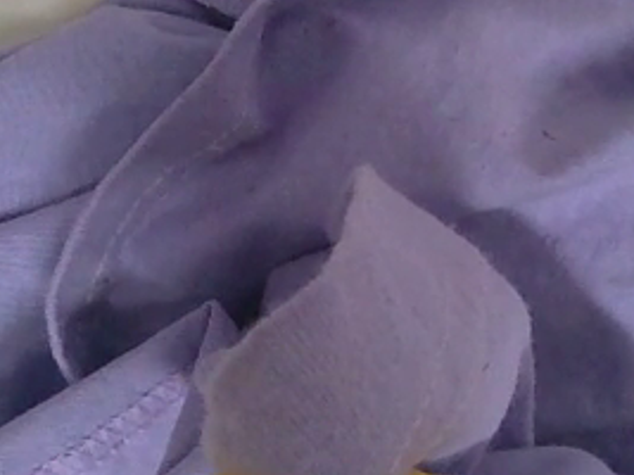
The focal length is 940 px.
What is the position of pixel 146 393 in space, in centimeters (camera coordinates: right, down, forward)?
(-3.0, 2.7, 16.4)

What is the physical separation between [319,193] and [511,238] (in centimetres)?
4.1

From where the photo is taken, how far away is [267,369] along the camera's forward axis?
0.081 metres

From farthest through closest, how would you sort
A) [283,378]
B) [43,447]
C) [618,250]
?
[618,250], [43,447], [283,378]

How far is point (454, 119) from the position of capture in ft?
0.612

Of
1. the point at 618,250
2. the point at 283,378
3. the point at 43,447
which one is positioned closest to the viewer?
the point at 283,378

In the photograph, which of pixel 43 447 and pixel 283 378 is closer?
pixel 283 378

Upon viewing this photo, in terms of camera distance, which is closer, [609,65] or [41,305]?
[41,305]

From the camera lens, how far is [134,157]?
172 millimetres

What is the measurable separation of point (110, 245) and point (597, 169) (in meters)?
0.098

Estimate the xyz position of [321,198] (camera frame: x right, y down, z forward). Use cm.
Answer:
(0.1, -0.8, 18.3)

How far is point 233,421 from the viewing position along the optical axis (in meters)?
0.082

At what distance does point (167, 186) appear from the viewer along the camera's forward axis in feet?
0.586

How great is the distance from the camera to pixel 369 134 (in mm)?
184

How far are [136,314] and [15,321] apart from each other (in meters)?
0.022

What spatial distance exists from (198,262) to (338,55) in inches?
1.94

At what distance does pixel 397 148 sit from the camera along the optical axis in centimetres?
18.5

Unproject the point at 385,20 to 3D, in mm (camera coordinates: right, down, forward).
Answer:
(14, -44, 186)

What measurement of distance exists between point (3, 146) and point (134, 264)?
3.3cm

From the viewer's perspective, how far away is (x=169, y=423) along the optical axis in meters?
0.166

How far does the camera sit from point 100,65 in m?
0.176
